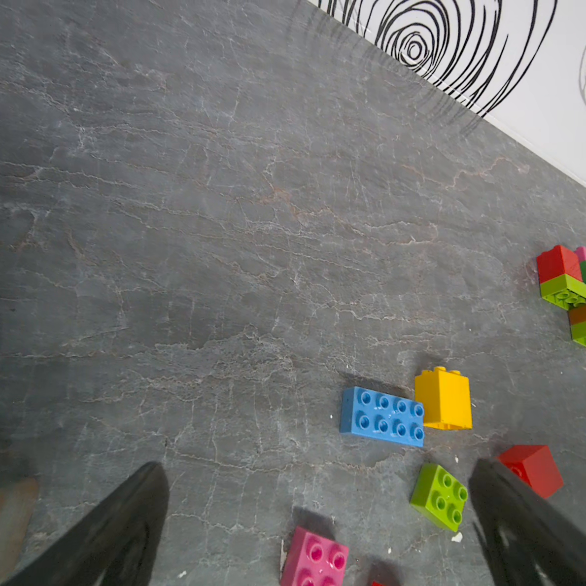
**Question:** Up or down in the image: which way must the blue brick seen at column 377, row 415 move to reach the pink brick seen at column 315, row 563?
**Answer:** Down

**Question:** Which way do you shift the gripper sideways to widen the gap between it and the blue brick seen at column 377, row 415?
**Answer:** Left

